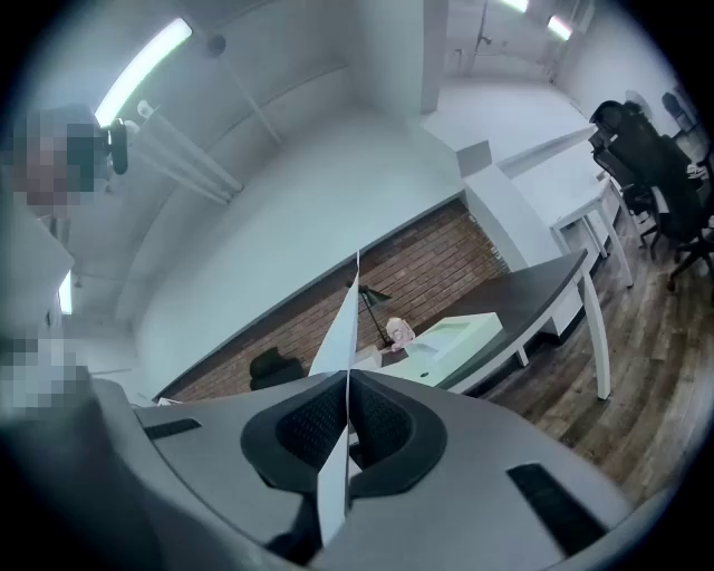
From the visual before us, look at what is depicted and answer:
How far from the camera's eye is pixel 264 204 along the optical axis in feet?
4.53

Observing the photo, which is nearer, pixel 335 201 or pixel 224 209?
pixel 335 201

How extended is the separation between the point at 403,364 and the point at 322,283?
2.870 ft

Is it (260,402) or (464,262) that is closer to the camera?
(260,402)

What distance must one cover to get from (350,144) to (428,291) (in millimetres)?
1511

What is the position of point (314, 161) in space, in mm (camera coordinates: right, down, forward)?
(-371, -1197, 1358)

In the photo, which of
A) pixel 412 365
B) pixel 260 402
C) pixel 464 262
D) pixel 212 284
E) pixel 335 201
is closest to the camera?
pixel 260 402

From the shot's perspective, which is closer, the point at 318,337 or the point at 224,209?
the point at 318,337

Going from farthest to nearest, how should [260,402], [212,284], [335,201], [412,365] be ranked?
[212,284], [335,201], [412,365], [260,402]

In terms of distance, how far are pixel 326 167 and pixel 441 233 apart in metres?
1.14

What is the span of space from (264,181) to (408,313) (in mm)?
1835

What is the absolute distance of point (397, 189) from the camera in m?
1.18

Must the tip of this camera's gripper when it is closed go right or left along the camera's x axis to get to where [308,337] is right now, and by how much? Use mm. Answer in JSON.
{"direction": "left", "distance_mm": 350}

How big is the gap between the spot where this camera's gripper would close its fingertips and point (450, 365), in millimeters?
420

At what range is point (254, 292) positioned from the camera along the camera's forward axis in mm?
1275

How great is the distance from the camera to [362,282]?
1.27m

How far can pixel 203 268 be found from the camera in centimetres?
143.8

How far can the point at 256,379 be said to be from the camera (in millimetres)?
1149

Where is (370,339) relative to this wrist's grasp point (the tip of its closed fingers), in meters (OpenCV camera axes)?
(0.136, 0.330, 1.093)

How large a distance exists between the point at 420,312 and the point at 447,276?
349 mm

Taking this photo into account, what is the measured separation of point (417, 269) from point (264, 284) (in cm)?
119.7

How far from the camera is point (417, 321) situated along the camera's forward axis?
3.790ft

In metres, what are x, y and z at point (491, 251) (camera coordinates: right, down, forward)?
(1.100, -0.286, 1.109)

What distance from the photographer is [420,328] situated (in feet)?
3.44

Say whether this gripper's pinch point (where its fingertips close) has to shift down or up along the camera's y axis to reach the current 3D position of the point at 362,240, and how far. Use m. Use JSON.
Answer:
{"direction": "up", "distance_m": 0.387}

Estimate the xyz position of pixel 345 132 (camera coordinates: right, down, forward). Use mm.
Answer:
(-82, -1580, 1355)

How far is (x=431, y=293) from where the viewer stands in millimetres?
1164
